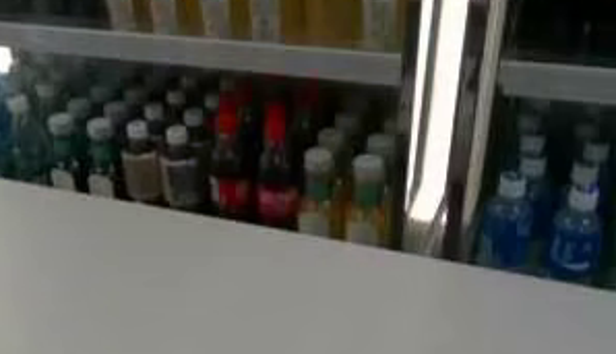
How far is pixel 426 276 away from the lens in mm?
323

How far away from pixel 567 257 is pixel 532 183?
0.351 ft

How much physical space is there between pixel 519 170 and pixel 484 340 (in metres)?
0.663

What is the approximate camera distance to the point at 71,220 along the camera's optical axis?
0.373m

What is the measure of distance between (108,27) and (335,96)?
351mm

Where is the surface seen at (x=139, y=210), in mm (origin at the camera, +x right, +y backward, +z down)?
(-96, -384, 19)

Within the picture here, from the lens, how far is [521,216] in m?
0.861

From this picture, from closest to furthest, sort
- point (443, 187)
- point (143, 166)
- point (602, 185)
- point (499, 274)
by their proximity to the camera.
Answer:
point (499, 274) → point (443, 187) → point (602, 185) → point (143, 166)

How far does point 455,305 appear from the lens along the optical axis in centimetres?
30.4

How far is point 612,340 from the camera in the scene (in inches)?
11.17

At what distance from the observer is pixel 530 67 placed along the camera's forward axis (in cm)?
78.1

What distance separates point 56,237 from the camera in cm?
36.0

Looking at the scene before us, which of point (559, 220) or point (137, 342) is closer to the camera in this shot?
point (137, 342)

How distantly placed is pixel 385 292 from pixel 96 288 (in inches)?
5.39

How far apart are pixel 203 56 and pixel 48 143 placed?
36.9 centimetres

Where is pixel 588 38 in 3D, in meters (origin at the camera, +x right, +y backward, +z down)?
(0.304, -0.792, -0.148)

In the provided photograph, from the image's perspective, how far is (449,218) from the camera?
32.51 inches

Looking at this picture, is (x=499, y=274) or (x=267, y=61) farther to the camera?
(x=267, y=61)

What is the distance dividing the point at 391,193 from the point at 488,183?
12.3cm

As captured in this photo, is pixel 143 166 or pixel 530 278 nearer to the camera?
pixel 530 278

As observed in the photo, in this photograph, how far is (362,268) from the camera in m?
0.331

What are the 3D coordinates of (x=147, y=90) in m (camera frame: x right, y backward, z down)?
(-0.275, -1.177, -0.145)

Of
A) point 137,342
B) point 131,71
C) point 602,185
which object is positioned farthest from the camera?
point 131,71
